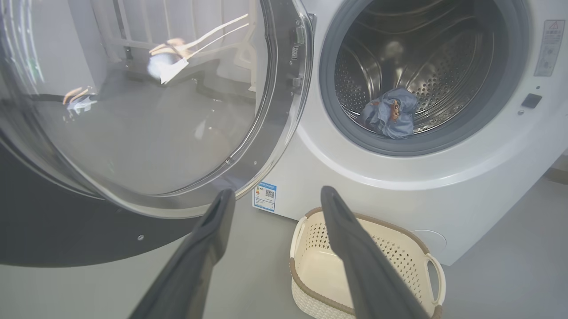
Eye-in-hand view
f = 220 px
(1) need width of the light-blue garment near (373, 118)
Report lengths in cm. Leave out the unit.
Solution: 10.2
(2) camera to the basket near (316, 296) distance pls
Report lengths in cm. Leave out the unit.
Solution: 35.0
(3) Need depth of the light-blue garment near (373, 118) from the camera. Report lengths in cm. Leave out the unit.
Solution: 48.8
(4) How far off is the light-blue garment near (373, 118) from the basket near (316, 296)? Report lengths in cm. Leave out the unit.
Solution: 37.5
